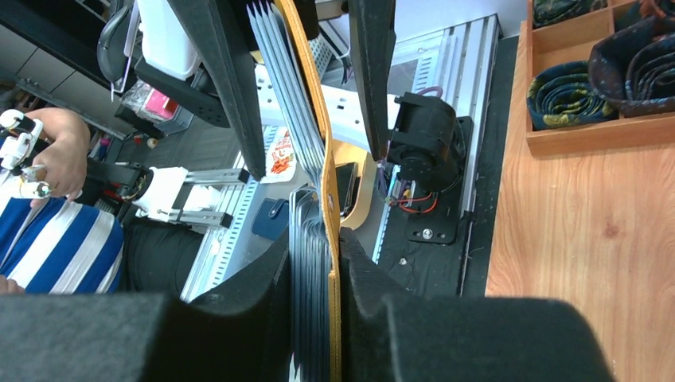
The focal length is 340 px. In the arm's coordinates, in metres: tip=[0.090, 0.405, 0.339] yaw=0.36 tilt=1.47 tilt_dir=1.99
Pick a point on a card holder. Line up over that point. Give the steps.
Card holder: at (325, 171)
Where the gripper would land: (483, 343)
Gap right in the image ≈ 0.028 m, ignoring height (the point only appears left of the landing spot because of the viewpoint)
Gap up in the image ≈ -0.001 m
Image right, in the arm's axes = (cos(yaw), sin(yaw)) = (cos(0.36), sin(0.36)) = (0.936, 0.352)
Image up, in the arm's axes = (-sin(yaw), cos(yaw)) = (-0.352, 0.936)
Move = gap right × image right + gap up × image up = 0.028 × (0.936, 0.352) + (-0.001) × (-0.352, 0.936) = (0.027, 0.009) m
Goal = tip + move = (0.090, 0.405) + (0.027, 0.009) = (0.117, 0.414) m
Length of the move = √(0.027² + 0.009²) = 0.028 m
Lined up to begin with (within 0.02 m)? 0.028 ≥ 0.02, so no
